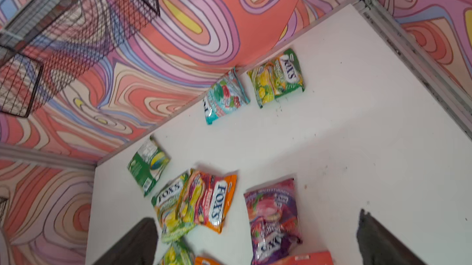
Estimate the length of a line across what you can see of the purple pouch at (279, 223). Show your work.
True span ~ 10.5 cm
Endpoints: (250, 227), (298, 221)
Span in pixels = sqrt((298 - 250)**2 + (227 - 221)**2) = 48 px
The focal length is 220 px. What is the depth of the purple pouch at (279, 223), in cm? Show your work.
Depth = focal length * true span / span in pixels = 220 * 10.5 / 48 = 48.1 cm
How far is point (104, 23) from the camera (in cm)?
54.1
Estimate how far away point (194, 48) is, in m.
0.661
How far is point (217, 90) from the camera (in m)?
0.685
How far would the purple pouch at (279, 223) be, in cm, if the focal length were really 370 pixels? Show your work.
Depth = focal length * true span / span in pixels = 370 * 10.5 / 48 = 80.9 cm
